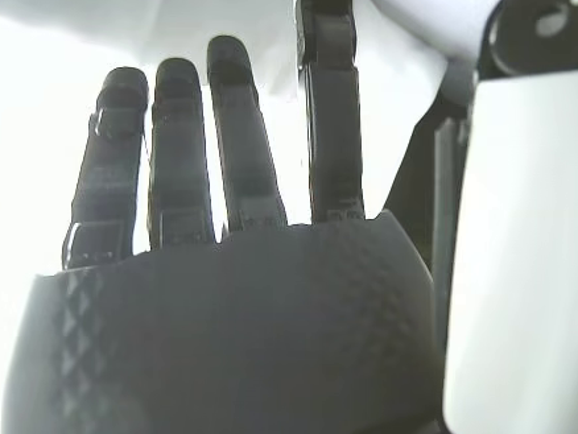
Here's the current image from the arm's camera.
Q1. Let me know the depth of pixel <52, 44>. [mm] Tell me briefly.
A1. Approximately 238 millimeters.

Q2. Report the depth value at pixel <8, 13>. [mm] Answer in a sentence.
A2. I'd estimate 220 millimeters.

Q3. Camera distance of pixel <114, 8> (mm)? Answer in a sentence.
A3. Its depth is about 250 millimeters.

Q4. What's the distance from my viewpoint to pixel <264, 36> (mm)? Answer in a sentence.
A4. Its depth is about 319 millimeters.

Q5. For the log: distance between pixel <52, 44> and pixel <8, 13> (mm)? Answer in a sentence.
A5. That's roughly 24 millimeters.

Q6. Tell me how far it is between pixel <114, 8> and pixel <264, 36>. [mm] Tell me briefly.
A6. Close to 109 millimeters.

